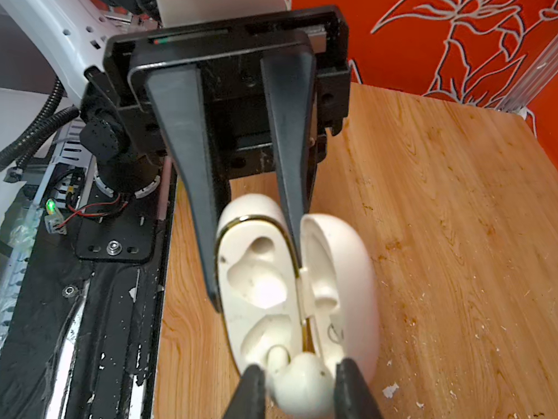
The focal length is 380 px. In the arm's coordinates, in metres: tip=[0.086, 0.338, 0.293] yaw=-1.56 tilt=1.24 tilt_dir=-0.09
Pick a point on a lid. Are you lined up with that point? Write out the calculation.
Lid: pixel (299, 315)
Where the gripper would land if it went straight down: (291, 385)
Offset right in the image ≈ 0.002 m
Offset up in the image ≈ 0.017 m
Image right, in the arm's axes = (cos(yaw), sin(yaw)) = (cos(-1.56), sin(-1.56)) = (0.011, -1.000)
Image up, in the arm's axes = (-sin(yaw), cos(yaw)) = (1.000, 0.011)
Move = offset right * image right + offset up * image up = 0.002 * (0.011, -1.000) + 0.017 * (1.000, 0.011) = (0.017, -0.002) m
Target = tip + move = (0.086, 0.338) + (0.017, -0.002) = (0.103, 0.336) m
Length of the move = sqrt(0.017^2 + (-0.002)^2) = 0.017 m
Lined up (within 0.02 m)? 0.017 < 0.02, so yes
